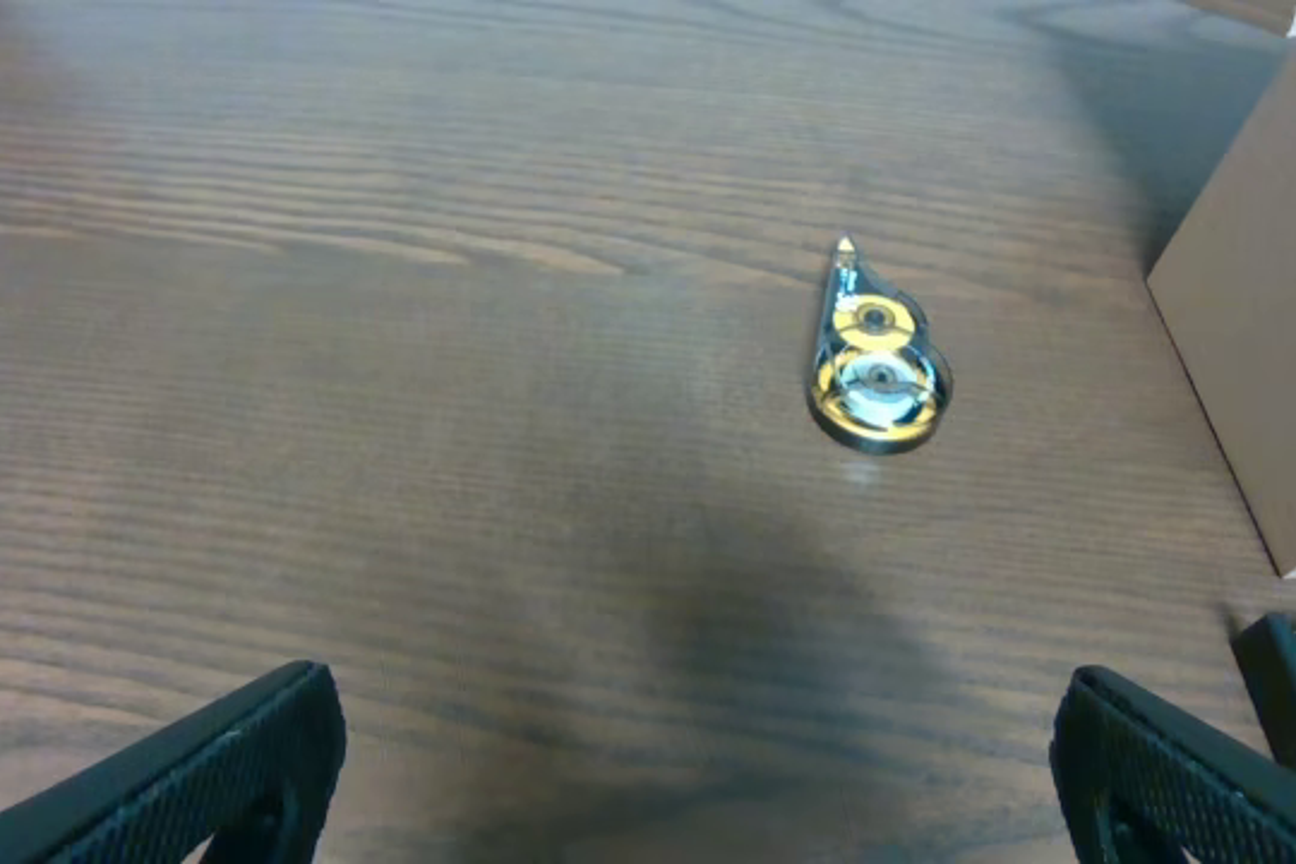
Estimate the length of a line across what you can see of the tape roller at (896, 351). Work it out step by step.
True size ≈ 4.4 cm
Opposite edges: (816, 336), (943, 361)
Apparent size = √((943 − 816)² + (361 − 336)²) = 129 px
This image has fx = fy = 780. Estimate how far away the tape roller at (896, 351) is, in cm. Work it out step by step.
Distance from the camera = focal length × true size ÷ apparent size = 780 × 4.4 ÷ 129 = 26.6 cm
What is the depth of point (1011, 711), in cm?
20.6
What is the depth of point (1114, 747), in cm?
8.2
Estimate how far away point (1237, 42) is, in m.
0.435
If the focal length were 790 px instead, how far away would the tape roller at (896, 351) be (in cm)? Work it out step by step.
Distance from the camera = focal length × true size ÷ apparent size = 790 × 4.4 ÷ 129 = 26.9 cm
